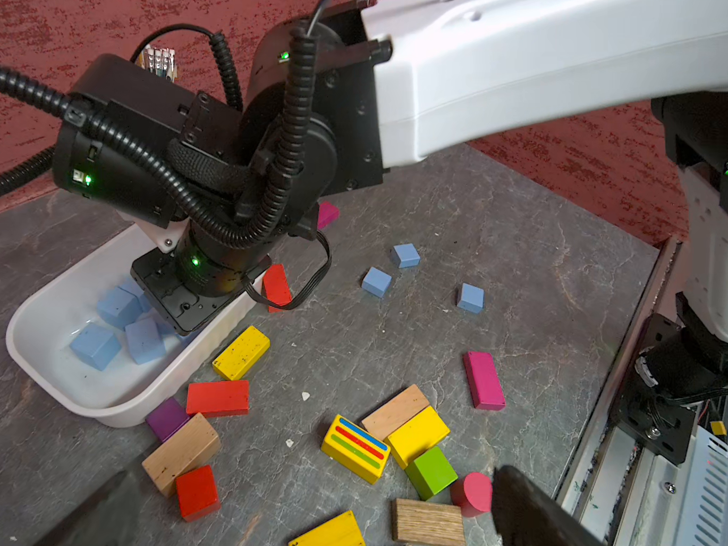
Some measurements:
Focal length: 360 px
**Question:** Could you check whether the magenta rectangular block at 483,381 is right or left of the gripper in this image?
**Answer:** Right

**Question:** Using the magenta rectangular block at 483,381 as the anchor, say whether the red block at 196,486 is right or left of it in the image.
**Answer:** Left

**Question:** Is the wooden block at 426,523 farther from the gripper's fingertips than 100 mm, taking the shortest straight path?
**Answer:** Yes

**Question:** Toward which side of the frame must the blue cube at 93,346 be moved to get to the wooden block at 426,523? Say left or right.
**Answer:** Right

**Question:** If the red block at 196,486 were slid to the blue cube at 93,346, which way would it move in the image, down or up?
**Answer:** Up

